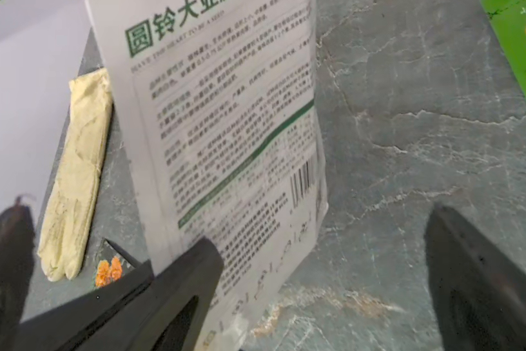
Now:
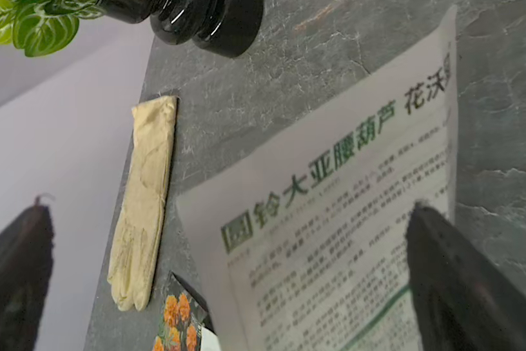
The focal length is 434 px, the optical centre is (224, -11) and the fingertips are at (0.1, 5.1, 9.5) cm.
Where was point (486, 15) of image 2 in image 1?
out of view
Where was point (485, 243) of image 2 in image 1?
[396, 178]
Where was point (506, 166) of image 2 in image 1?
[416, 109]
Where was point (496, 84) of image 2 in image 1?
[411, 37]
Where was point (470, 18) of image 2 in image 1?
out of view
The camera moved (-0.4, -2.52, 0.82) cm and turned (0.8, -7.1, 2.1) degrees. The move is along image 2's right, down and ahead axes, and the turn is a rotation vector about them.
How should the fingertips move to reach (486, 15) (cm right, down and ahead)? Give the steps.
In image 1: out of view, so can't triangulate
Estimated depth ≈ 28.3 cm
Right of the camera = (x - centre x) · depth / focal length = (486 - 224) · 28.3 / 434 = 17.1 cm
Down from the camera = (y - centre y) · depth / focal length = (15 - (-11)) · 28.3 / 434 = 1.7 cm
From the fingertips = (right, down, depth) - fingertips = (17.1, 1.7, 28.3) - (0.1, 5.1, 9.5) = (17.0, -3.4, 18.8) cm
Between the fingers? no
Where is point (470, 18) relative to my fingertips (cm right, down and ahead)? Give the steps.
In image 1: out of view, so can't triangulate
Estimated depth ≈ 29.1 cm
Right of the camera = (x - centre x) · depth / focal length = (470 - 224) · 29.1 / 434 = 16.5 cm
Down from the camera = (y - centre y) · depth / focal length = (18 - (-11)) · 29.1 / 434 = 1.9 cm
From the fingertips = (right, down, depth) - fingertips = (16.5, 1.9, 29.1) - (0.1, 5.1, 9.5) = (16.4, -3.2, 19.6) cm
Between the fingers? no
